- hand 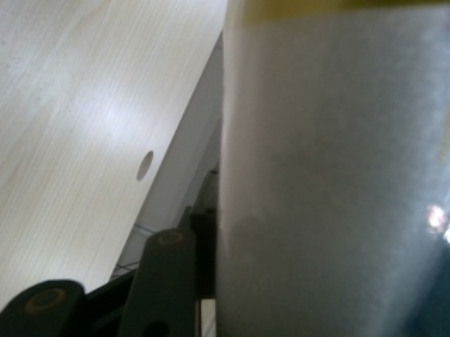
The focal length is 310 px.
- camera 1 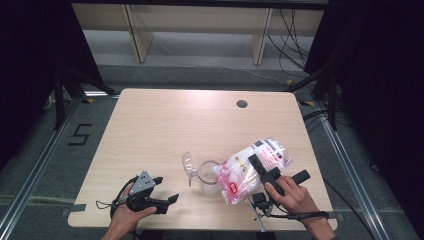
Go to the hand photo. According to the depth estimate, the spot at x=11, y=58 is 15.8 cm from the camera.
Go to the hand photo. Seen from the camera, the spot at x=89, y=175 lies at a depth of 27.8 cm.
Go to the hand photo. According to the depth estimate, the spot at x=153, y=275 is 6.5 cm from the camera.
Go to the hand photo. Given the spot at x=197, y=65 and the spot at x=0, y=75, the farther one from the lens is the spot at x=197, y=65.
